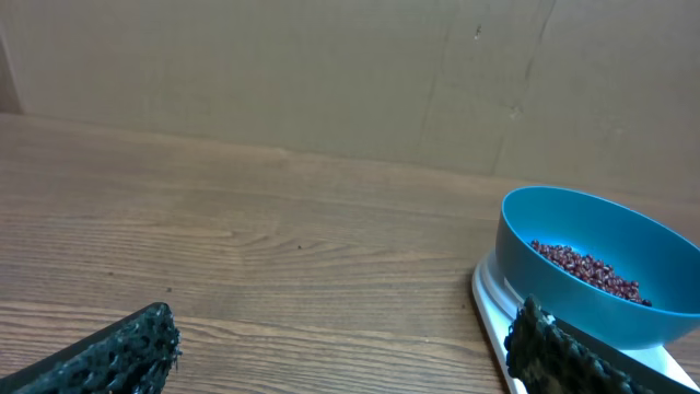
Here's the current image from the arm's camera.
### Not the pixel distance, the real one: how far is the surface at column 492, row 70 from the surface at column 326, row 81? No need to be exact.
Best guess: 27 centimeters.

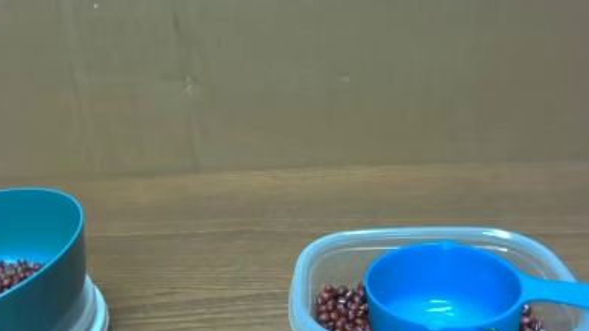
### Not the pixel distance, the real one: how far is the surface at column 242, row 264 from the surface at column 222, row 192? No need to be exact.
Best guess: 16 centimeters.

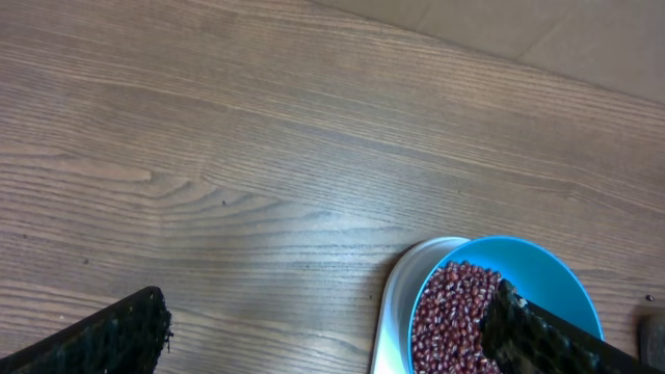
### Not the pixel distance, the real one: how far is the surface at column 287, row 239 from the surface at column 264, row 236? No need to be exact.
Best guess: 2 centimeters.

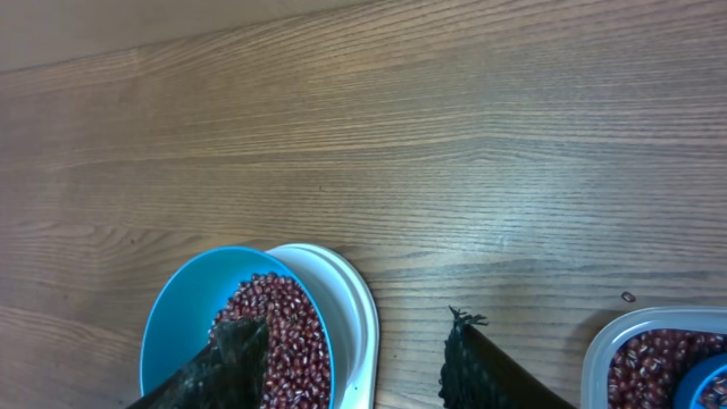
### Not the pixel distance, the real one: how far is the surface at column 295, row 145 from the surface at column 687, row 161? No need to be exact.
Best guess: 33 centimeters.

